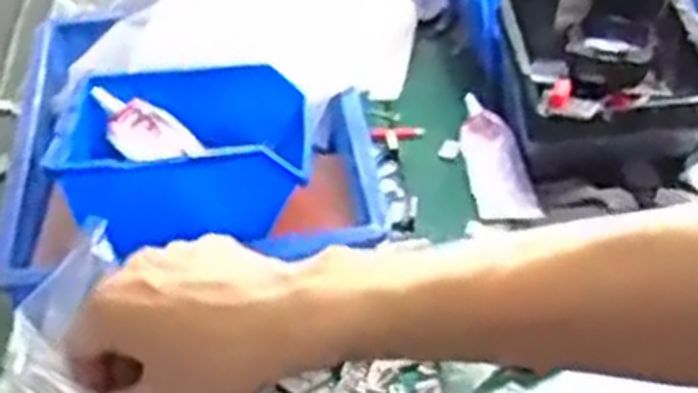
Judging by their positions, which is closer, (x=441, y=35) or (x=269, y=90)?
(x=269, y=90)

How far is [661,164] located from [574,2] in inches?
5.07

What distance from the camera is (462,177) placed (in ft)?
2.55

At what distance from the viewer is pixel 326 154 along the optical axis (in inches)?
28.97

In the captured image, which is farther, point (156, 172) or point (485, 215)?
point (485, 215)

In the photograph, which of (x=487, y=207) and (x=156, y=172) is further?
(x=487, y=207)

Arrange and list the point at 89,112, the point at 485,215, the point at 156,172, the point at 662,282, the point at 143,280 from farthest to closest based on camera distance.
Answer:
the point at 485,215, the point at 89,112, the point at 156,172, the point at 143,280, the point at 662,282

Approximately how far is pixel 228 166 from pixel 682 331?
25.1 cm

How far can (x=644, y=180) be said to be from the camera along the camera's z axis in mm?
756

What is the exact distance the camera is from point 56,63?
80.7 cm

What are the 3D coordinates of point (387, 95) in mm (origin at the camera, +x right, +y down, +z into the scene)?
(28, -73, 853)

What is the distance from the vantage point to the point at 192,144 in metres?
0.67

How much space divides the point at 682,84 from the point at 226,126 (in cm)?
30.1

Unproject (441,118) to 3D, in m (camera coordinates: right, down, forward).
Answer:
(0.065, -0.055, 0.824)

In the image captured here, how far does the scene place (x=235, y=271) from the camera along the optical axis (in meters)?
0.50

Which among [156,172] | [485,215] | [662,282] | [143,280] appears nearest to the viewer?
[662,282]

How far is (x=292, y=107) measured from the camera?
0.70 metres

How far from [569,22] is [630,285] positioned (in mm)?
406

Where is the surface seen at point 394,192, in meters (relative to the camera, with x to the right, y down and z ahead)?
(0.029, -0.003, 0.765)

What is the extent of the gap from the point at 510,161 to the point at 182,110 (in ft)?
0.70

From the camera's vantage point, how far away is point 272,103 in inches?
27.42

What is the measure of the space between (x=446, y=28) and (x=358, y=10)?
5.49 inches

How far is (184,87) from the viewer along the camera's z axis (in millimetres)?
699
